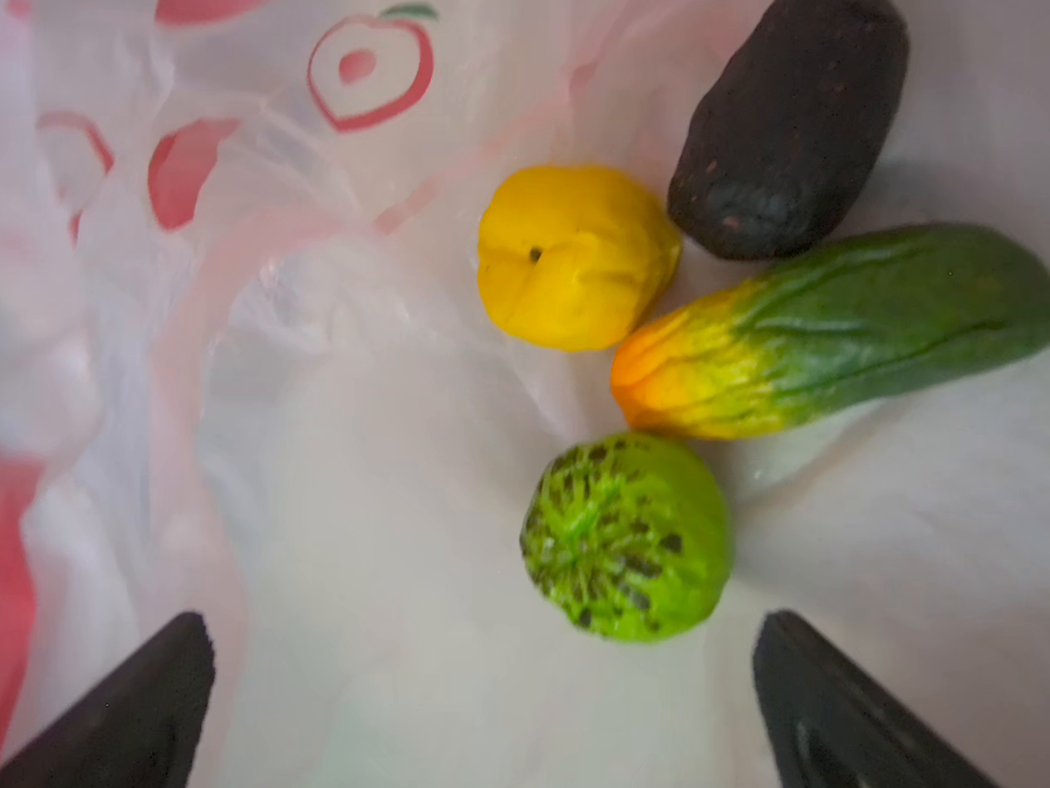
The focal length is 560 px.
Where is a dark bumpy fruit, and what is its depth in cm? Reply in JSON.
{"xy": [794, 116], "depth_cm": 16.4}
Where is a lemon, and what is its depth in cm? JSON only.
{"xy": [578, 241], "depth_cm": 19.8}
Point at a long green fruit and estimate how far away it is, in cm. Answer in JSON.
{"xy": [889, 313], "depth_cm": 15.4}
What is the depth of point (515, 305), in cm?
21.4
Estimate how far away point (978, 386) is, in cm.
16.3
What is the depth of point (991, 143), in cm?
16.5
